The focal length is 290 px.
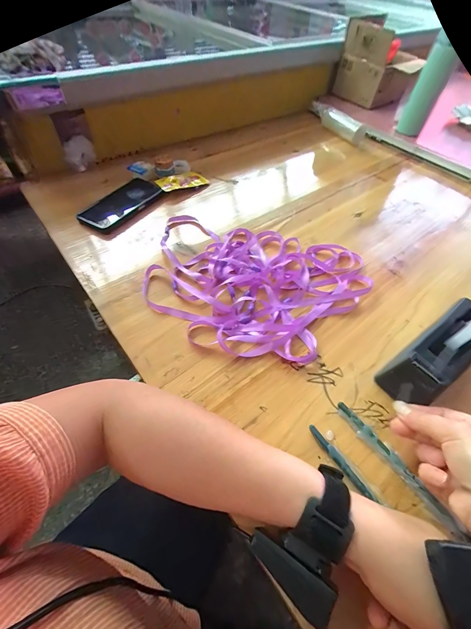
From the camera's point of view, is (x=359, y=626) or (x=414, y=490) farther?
(x=414, y=490)

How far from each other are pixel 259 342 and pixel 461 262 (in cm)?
41.6

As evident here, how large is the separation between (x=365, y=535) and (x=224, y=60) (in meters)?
1.00

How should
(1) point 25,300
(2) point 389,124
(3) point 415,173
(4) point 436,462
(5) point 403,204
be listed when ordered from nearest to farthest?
(4) point 436,462, (5) point 403,204, (3) point 415,173, (2) point 389,124, (1) point 25,300

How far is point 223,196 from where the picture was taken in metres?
0.65

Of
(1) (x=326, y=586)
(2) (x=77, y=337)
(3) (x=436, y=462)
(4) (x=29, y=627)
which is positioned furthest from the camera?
(2) (x=77, y=337)

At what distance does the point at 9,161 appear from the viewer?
2.08 meters

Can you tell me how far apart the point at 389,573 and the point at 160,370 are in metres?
0.27

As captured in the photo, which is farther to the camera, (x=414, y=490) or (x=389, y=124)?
(x=389, y=124)

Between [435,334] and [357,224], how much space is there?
12.09 inches

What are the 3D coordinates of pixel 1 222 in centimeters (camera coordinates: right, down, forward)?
(-132.3, -52.1, 161.0)

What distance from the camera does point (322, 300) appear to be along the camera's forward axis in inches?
16.81

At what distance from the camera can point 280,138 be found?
0.86 metres

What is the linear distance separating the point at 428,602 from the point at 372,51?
115.1cm

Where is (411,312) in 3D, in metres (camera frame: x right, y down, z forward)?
(0.268, -0.003, 0.433)

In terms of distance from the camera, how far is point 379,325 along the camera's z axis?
16.23 inches

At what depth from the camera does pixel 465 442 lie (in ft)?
0.76

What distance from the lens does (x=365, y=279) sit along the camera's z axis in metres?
0.45

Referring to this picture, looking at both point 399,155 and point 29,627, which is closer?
point 29,627

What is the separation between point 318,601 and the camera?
0.21m

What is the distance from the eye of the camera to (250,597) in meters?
0.75

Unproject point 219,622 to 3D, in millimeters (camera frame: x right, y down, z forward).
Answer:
(-40, 760, 704)

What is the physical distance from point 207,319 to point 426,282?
0.37 metres
